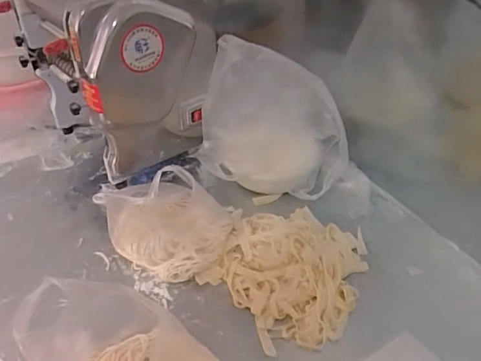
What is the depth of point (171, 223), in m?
0.668
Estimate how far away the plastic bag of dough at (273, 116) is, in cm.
87.8
